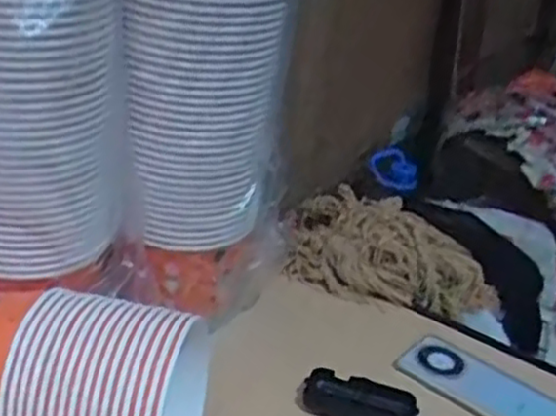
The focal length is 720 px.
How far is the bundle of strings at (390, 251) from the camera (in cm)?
96.4
